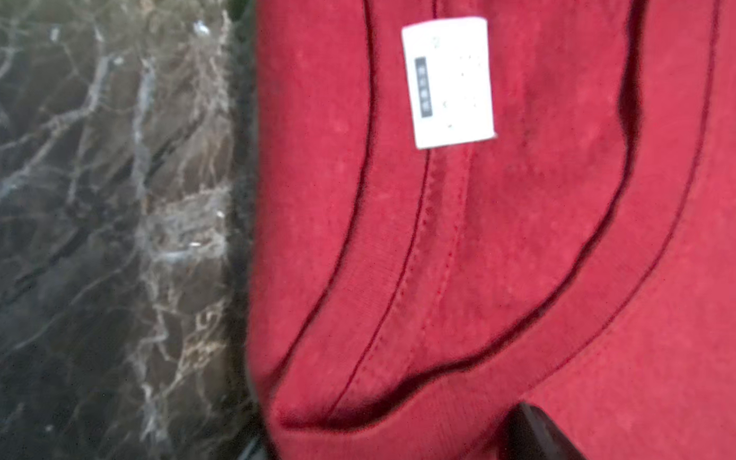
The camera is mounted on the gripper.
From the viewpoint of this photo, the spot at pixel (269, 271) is 3 inches away.
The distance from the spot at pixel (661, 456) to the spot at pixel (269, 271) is 5 inches.
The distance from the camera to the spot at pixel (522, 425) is 3 inches.
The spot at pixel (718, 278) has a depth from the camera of 3 inches.
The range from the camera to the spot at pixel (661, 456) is 4 inches.
